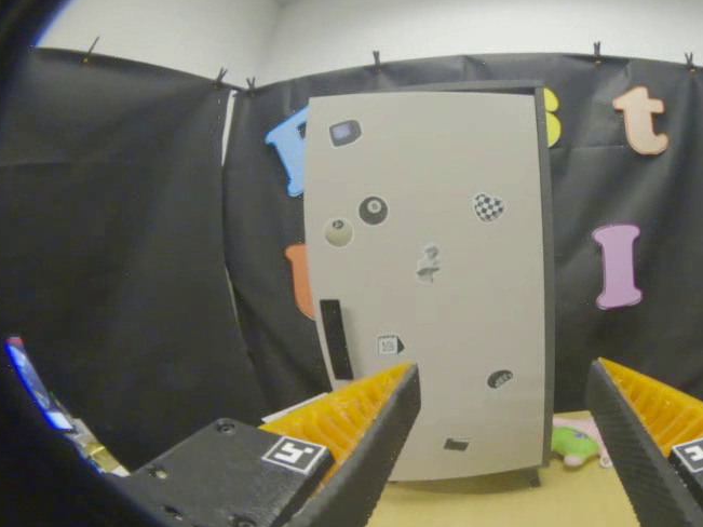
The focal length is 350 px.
Q: What's the depth of the shoe cabinet near column 431, row 281 in this frame? Reply in plain English.
A: 49.1 cm from the camera.
Q: Would you say point column 488, row 219 sits under 96 cm away from the camera? Write 1 for yes and 0 for no.
A: 1
Q: Of the two, point column 386, row 305 and point column 531, row 35, which is closest to the camera? Reply in plain English.
A: Point column 386, row 305 is the nearer one.
Q: Please verify whether the lens is less than 50 cm from point column 668, row 56. Write 1 for yes and 0 for no.
A: 0
Q: please estimate depth for point column 690, row 154
Reply in plain English.
A: Somewhere near 67.0 cm.
